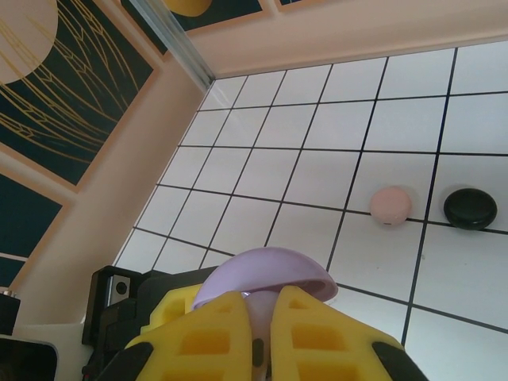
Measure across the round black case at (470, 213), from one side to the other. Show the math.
True span ≈ 4.8 cm
Edges: (470, 187), (470, 229)
Span in pixels = 229 - 187 = 42 px
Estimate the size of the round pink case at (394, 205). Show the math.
True span ≈ 4.8 cm
Edges: (370, 201), (410, 208)
Span in pixels = √((410 - 370)² + (208 - 201)²) = 41 px
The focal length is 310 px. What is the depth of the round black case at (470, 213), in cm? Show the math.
Depth = focal length · true span / span in pixels = 310 · 4.8 / 42 = 35.4 cm
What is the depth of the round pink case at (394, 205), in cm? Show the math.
Depth = focal length · true span / span in pixels = 310 · 4.8 / 41 = 36.3 cm
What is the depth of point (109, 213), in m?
0.648
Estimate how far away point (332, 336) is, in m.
0.070
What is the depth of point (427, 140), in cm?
42.5
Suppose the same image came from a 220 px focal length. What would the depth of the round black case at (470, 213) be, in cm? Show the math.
Depth = focal length · true span / span in pixels = 220 · 4.8 / 42 = 25.1 cm
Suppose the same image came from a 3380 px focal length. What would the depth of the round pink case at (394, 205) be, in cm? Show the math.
Depth = focal length · true span / span in pixels = 3380 · 4.8 / 41 = 395.7 cm
